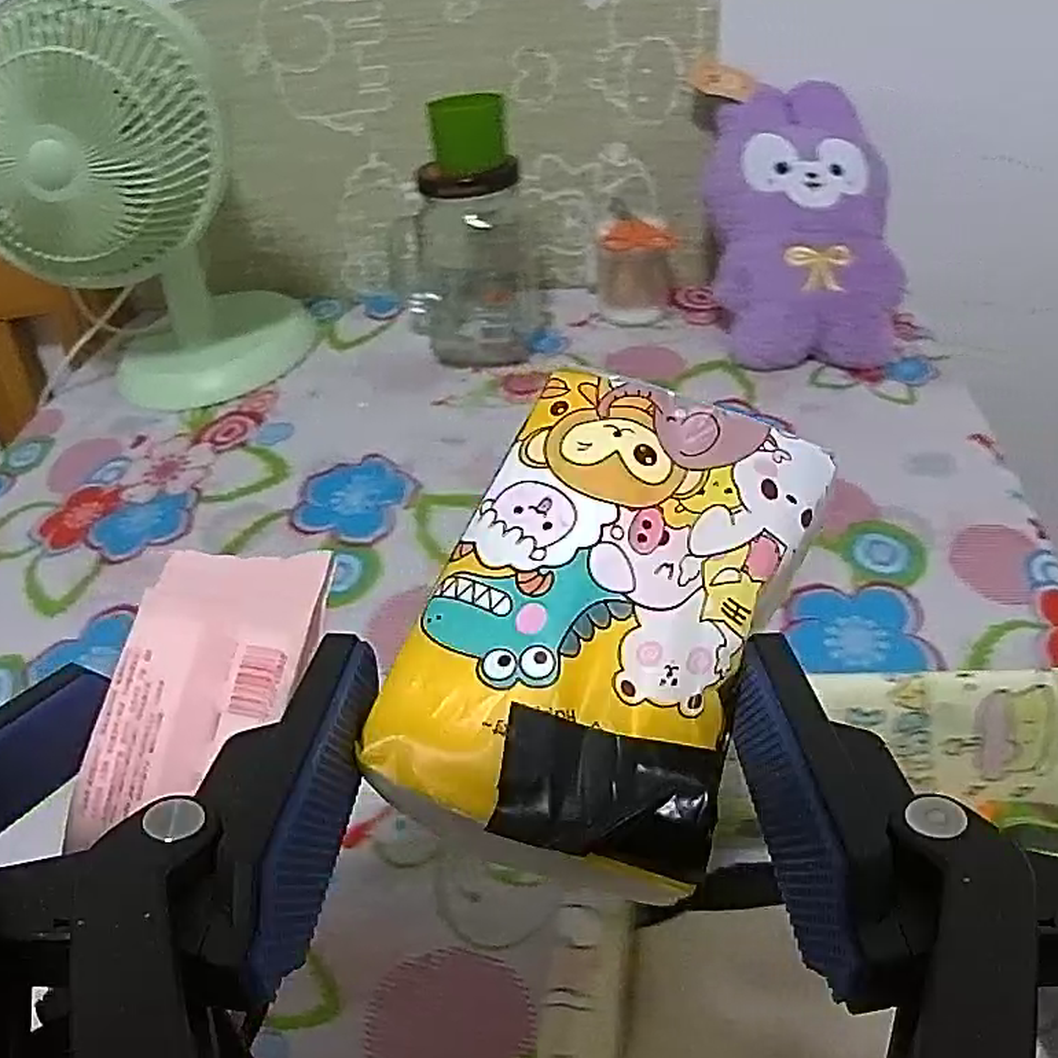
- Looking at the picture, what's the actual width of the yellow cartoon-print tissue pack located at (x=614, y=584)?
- 0.043 m
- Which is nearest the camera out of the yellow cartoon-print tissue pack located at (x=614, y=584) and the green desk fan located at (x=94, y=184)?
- The yellow cartoon-print tissue pack
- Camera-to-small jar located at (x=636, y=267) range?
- 0.612 m
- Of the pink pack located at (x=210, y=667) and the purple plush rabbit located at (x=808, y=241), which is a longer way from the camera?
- The purple plush rabbit
